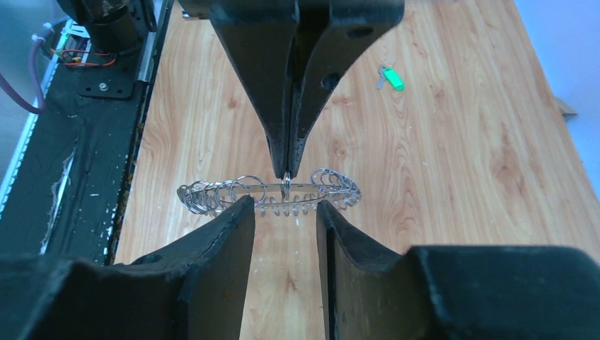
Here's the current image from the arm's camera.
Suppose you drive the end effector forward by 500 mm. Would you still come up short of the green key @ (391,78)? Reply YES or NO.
NO
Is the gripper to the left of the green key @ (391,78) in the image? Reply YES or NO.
YES
